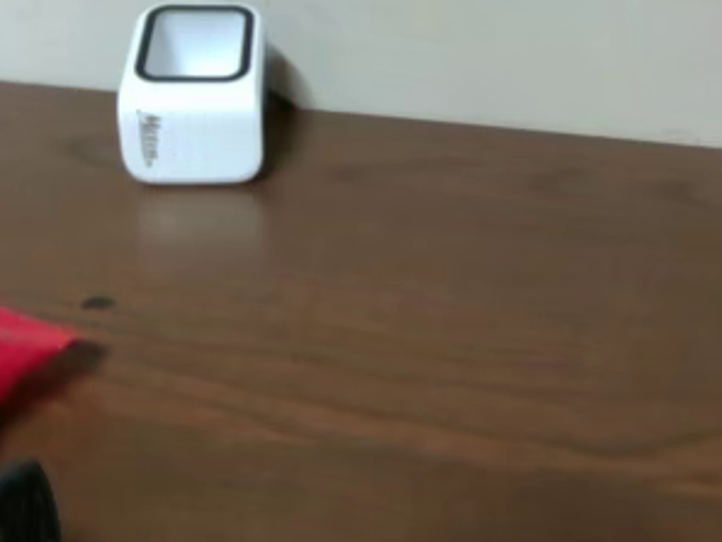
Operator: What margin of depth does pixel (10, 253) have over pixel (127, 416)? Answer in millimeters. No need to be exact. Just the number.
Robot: 106
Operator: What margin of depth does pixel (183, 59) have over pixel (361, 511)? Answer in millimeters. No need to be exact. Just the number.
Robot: 212
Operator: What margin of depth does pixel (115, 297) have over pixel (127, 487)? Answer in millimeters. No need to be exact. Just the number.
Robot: 101
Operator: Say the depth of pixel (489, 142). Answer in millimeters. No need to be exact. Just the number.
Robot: 567
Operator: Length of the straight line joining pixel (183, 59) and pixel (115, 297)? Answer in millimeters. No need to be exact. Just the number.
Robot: 178
